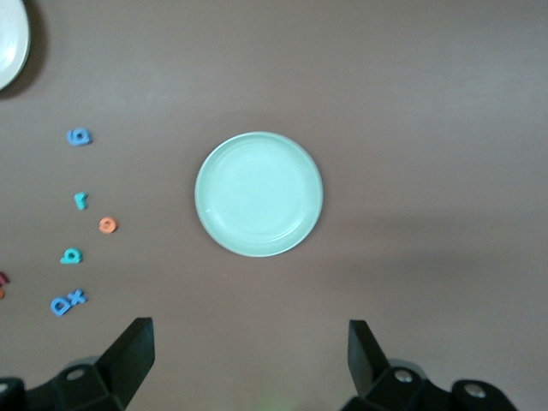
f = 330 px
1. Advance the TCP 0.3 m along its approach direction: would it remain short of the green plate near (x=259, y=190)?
Yes.
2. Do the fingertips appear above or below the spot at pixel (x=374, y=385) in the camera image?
Above.
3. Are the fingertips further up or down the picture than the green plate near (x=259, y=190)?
Down.
